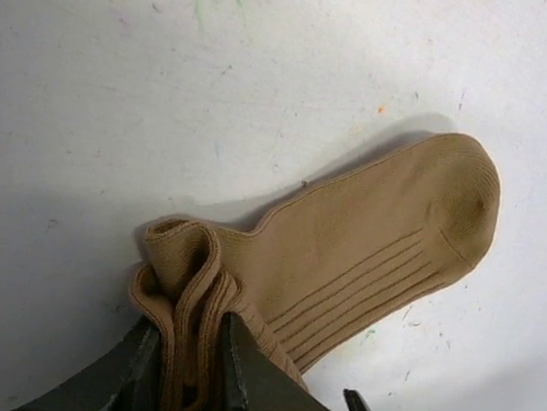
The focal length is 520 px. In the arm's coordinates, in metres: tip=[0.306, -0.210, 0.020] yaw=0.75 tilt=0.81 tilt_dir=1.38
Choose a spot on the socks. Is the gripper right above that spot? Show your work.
Socks: at (362, 252)
Spot straight below the gripper: (195, 323)
Gap right in the image ≈ 0.081 m
Gap up in the image ≈ -0.001 m
Image right, in the arm's axes = (cos(yaw), sin(yaw)) = (cos(0.75), sin(0.75)) = (0.732, 0.682)
Image up, in the arm's axes = (-sin(yaw), cos(yaw)) = (-0.682, 0.732)
Move = gap right * image right + gap up * image up = 0.081 * (0.732, 0.682) + (-0.001) * (-0.682, 0.732) = (0.060, 0.055) m
Target = tip + move = (0.306, -0.210) + (0.060, 0.055) = (0.366, -0.155) m
Length of the move = sqrt(0.060^2 + 0.055^2) = 0.081 m
Lined up (within 0.02 m)? 0.081 >= 0.02, so no
